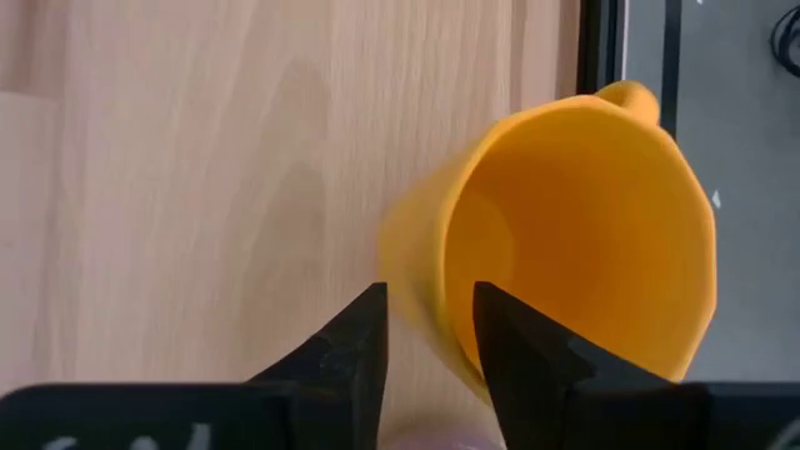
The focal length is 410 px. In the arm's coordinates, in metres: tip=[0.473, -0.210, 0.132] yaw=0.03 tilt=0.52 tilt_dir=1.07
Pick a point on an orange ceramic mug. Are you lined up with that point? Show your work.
Orange ceramic mug: at (563, 214)
Spot straight below the gripper: (436, 297)
Offset right in the image ≈ 0.063 m
Offset up in the image ≈ 0.027 m
Image right, in the arm's axes = (cos(yaw), sin(yaw)) = (cos(0.03), sin(0.03)) = (1.000, 0.030)
Image up, in the arm's axes = (-sin(yaw), cos(yaw)) = (-0.030, 1.000)
Move = offset right × image right + offset up × image up = 0.063 × (1.000, 0.030) + 0.027 × (-0.030, 1.000) = (0.062, 0.029) m
Goal = tip + move = (0.473, -0.210) + (0.062, 0.029) = (0.535, -0.181) m
Length of the move = √(0.062² + 0.029²) = 0.068 m
Lined up (within 0.02 m)? 0.068 ≥ 0.02, so no
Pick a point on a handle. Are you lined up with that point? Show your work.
Handle: at (626, 94)
Spot straight below the gripper: (436, 297)
Offset right in the image ≈ 0.064 m
Offset up in the image ≈ 0.062 m
Image right, in the arm's axes = (cos(yaw), sin(yaw)) = (cos(0.03), sin(0.03)) = (1.000, 0.030)
Image up, in the arm's axes = (-sin(yaw), cos(yaw)) = (-0.030, 1.000)
Move = offset right × image right + offset up × image up = 0.064 × (1.000, 0.030) + 0.062 × (-0.030, 1.000) = (0.062, 0.064) m
Goal = tip + move = (0.473, -0.210) + (0.062, 0.064) = (0.535, -0.146) m
Length of the move = √(0.062² + 0.064²) = 0.089 m
Lined up (within 0.02 m)? 0.089 ≥ 0.02, so no
